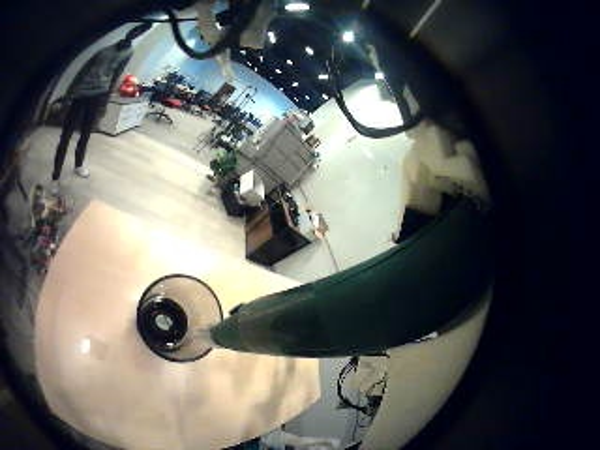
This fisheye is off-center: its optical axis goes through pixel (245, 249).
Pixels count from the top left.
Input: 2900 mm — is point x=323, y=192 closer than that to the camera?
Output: Yes.
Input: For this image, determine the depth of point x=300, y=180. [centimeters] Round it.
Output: 204 cm.
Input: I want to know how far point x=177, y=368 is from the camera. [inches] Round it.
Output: The depth is 11 in.
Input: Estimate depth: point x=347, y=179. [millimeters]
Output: Approximately 1340 mm.
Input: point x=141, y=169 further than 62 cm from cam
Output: Yes.
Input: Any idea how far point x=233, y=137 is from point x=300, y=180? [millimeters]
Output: Estimated: 2143 mm.
